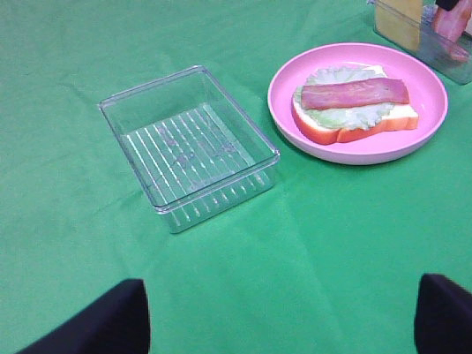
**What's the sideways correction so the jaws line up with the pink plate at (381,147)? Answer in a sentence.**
The sideways correction needed to align the end effector with the pink plate at (381,147) is 121mm to the right.

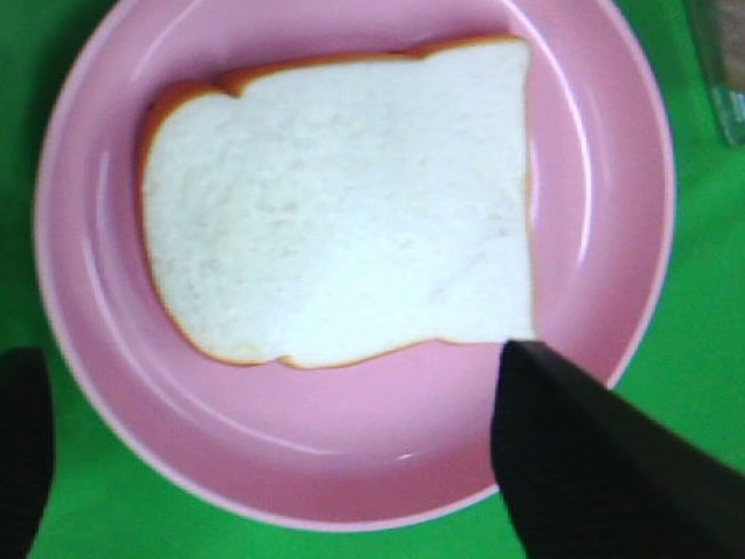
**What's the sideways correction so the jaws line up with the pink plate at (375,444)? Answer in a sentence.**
The sideways correction needed to align the end effector with the pink plate at (375,444) is 40mm to the right.

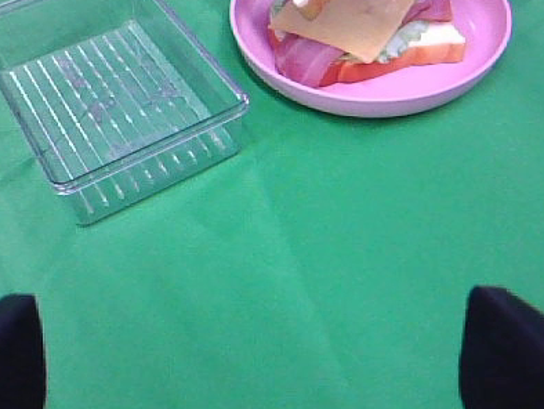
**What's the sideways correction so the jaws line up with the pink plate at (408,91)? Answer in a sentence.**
The sideways correction needed to align the end effector with the pink plate at (408,91) is 121mm to the right.

